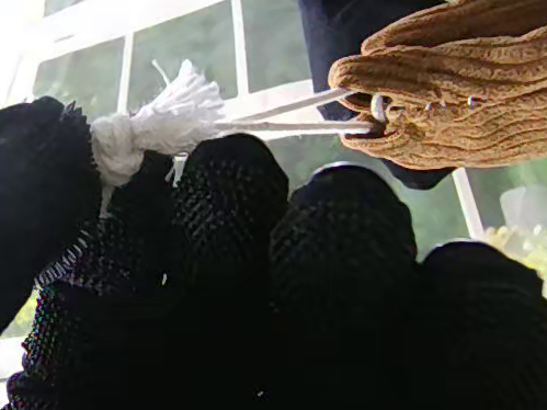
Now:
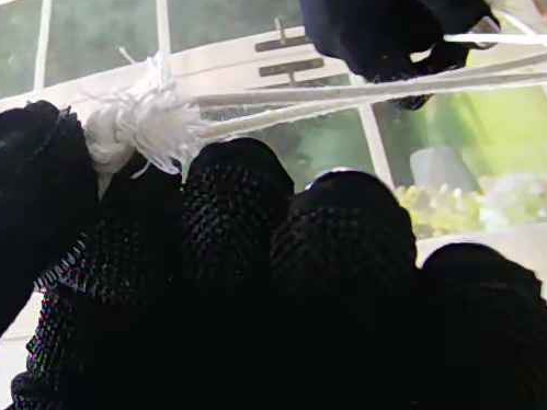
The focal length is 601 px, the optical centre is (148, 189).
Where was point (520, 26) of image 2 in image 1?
out of view
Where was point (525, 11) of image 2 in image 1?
out of view
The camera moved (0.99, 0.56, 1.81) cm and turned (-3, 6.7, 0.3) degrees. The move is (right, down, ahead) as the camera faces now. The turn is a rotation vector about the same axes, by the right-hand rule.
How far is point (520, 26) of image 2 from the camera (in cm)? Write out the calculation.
In image 1: out of view, so can't triangulate
Depth: about 63.0 cm
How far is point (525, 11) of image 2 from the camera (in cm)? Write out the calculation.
In image 1: out of view, so can't triangulate
Depth: about 64.2 cm
